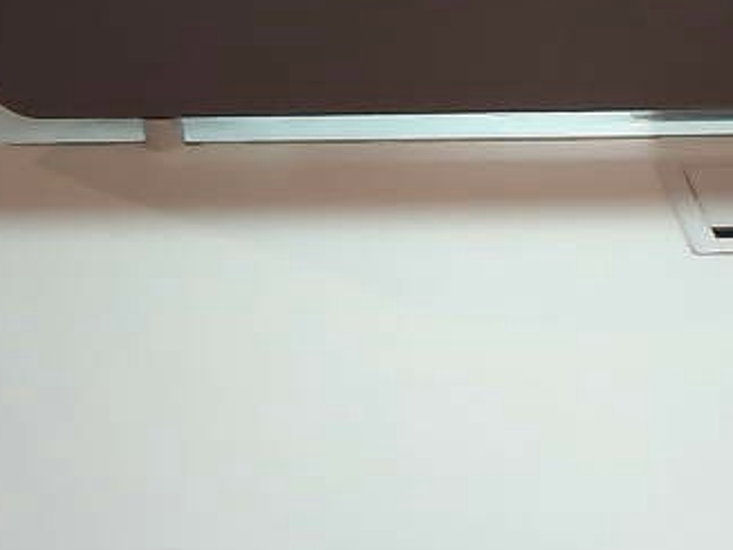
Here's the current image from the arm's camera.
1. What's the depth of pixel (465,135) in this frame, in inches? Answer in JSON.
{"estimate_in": 25.5}
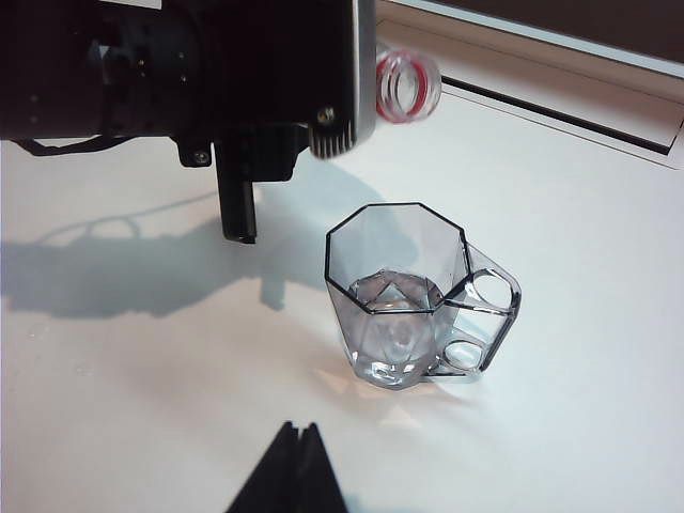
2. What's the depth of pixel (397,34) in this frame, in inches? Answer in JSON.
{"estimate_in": 24.6}
